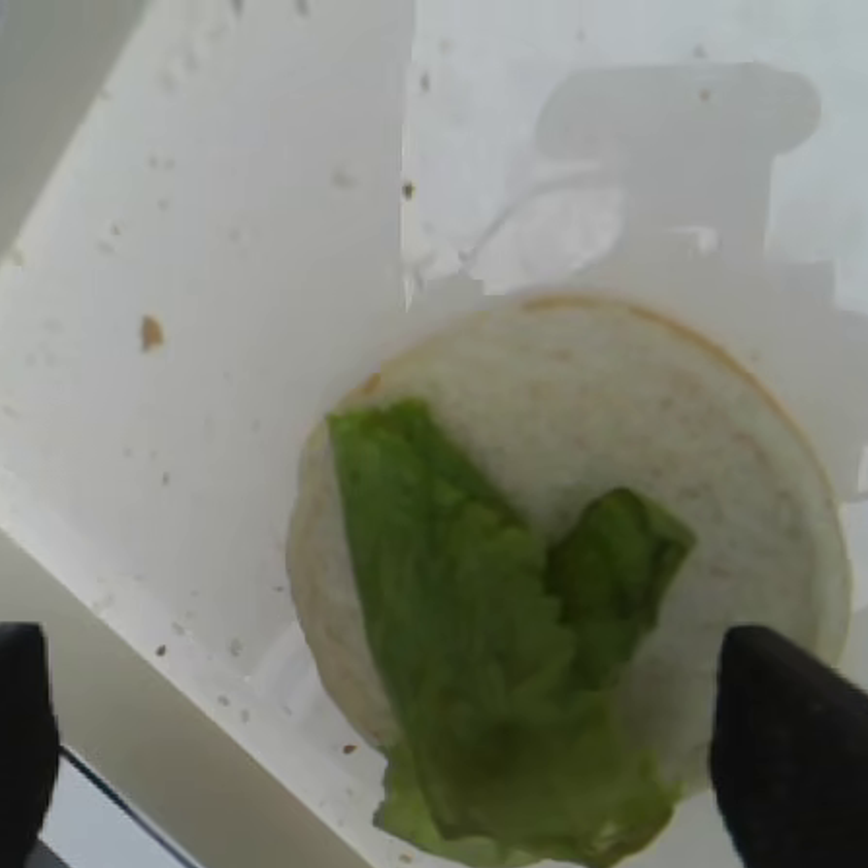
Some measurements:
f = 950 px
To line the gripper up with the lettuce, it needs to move 1.4 centimeters to the right.
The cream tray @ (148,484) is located 9.2 centimeters from the end effector's fingertips.
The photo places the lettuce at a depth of 13.8 centimeters.
